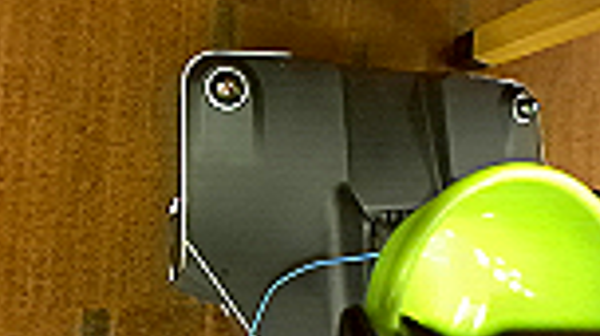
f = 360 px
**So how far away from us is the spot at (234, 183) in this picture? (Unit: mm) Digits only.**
471

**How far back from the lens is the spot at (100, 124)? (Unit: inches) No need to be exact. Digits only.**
26

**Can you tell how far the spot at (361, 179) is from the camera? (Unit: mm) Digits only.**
555

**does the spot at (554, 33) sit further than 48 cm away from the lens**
Yep.

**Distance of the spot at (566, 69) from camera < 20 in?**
Nope.

